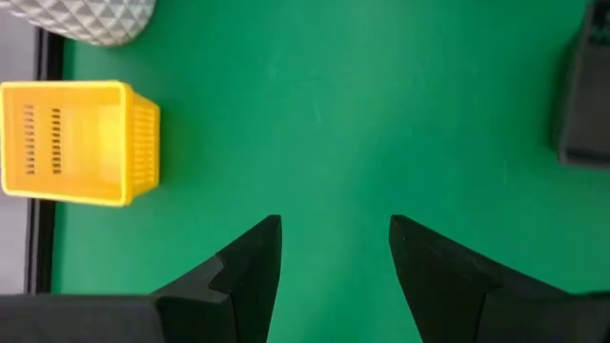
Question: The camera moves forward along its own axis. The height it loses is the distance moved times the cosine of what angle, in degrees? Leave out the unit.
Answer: 15

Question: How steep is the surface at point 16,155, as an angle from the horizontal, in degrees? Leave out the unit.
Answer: 86

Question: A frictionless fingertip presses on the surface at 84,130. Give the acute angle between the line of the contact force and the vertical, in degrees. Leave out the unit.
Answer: 6

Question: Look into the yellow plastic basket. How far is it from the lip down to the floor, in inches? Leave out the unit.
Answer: 2.3

